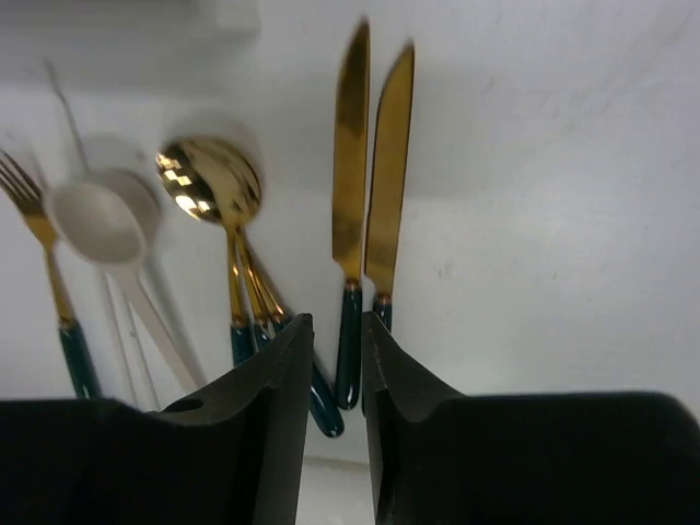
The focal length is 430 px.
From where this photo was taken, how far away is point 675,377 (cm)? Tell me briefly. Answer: Along the camera's viewing axis, point 675,377 is 21.5 centimeters out.
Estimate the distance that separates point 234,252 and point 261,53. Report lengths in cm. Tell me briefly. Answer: The direct distance between point 234,252 and point 261,53 works out to 9.6 centimeters.
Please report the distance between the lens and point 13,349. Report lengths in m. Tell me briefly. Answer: Point 13,349 sits 0.296 meters from the camera.
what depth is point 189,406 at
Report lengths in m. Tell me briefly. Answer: In this image, the depth of point 189,406 is roughly 0.072 meters.
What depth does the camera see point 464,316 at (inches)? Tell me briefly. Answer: In this image, the depth of point 464,316 is roughly 8.6 inches.
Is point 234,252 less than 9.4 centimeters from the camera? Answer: no
